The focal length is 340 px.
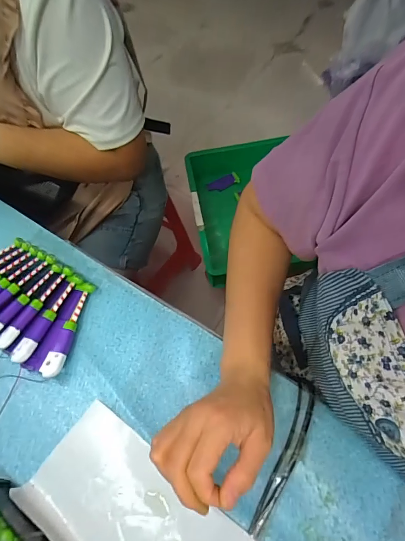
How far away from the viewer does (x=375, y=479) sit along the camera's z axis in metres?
0.323

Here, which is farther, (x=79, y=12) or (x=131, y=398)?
(x=79, y=12)

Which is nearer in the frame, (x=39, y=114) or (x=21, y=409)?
(x=21, y=409)

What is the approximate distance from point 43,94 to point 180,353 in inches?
16.00

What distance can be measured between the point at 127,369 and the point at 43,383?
9.6cm

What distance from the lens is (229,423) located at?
0.274 meters

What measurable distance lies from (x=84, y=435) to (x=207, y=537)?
0.152m

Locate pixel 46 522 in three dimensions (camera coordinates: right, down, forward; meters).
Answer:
(-0.142, 0.229, 0.311)

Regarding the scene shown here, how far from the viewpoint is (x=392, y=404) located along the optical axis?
0.242 meters

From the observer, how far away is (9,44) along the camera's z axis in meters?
0.438

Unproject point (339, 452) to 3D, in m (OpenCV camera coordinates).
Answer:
(0.134, 0.178, 0.334)

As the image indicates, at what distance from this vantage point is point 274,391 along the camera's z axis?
0.367 meters

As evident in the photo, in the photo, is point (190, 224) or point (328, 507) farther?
point (190, 224)

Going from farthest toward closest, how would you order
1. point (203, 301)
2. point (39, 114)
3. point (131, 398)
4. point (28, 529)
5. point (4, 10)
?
point (203, 301) → point (39, 114) → point (4, 10) → point (131, 398) → point (28, 529)

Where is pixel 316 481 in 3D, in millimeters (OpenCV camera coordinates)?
(109, 200, 324)

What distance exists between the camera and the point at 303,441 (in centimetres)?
33.4

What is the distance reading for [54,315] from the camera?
1.324ft

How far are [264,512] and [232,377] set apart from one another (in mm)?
123

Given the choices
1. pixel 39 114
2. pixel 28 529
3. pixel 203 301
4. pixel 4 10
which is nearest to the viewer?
pixel 28 529

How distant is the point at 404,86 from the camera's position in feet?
0.588

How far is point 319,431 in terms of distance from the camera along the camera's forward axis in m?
0.344

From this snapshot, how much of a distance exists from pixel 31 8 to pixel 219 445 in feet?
1.723

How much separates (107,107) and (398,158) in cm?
43.8
